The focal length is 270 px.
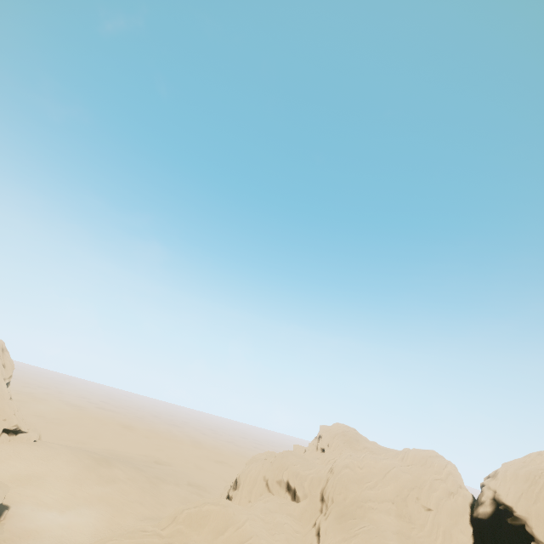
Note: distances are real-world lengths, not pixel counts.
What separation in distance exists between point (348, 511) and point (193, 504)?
69.9 feet

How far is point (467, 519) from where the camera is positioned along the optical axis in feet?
128

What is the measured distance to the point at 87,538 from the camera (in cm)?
4269

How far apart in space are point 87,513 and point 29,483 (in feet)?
37.0

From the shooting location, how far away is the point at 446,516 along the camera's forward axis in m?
39.0

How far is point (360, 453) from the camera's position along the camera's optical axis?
165ft

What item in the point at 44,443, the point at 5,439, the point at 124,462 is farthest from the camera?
the point at 124,462

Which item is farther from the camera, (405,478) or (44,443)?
(44,443)

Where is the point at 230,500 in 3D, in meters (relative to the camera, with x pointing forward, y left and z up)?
(50.72, 7.69, -42.56)

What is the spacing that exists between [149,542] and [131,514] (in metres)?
31.6

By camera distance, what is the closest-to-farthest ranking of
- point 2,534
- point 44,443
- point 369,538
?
point 369,538 < point 2,534 < point 44,443

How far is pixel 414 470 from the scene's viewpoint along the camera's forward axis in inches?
1775

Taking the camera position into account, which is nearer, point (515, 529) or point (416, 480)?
point (515, 529)

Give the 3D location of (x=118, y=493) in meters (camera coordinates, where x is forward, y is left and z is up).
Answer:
(55.50, 31.31, -45.18)

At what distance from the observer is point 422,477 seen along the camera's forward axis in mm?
43844

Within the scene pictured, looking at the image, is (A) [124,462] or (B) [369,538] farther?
(A) [124,462]

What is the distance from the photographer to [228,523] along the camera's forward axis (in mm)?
32875

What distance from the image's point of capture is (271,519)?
126 ft

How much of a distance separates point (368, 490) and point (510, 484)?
18.8 m

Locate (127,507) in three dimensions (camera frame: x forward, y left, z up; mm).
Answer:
(53312, 28406, -46065)

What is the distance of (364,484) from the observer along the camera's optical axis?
42844 millimetres

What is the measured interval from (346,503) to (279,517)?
985 cm

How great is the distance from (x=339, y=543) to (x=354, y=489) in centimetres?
871
